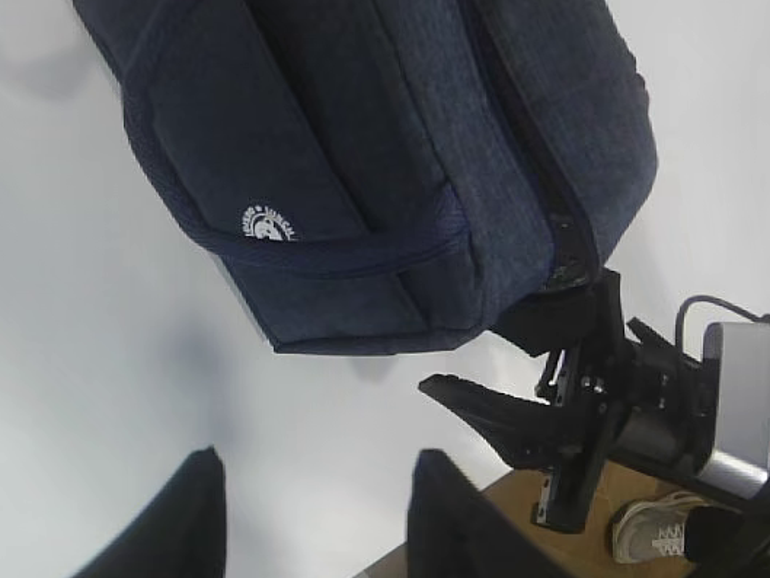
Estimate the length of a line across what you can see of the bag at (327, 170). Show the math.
Actual span ≈ 22.7 cm
Opposite edges: (144, 170), (655, 170)
Apparent span = 655 - 144 = 511 px
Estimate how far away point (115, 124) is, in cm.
37.4
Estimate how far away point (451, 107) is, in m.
0.25
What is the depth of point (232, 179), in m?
0.30
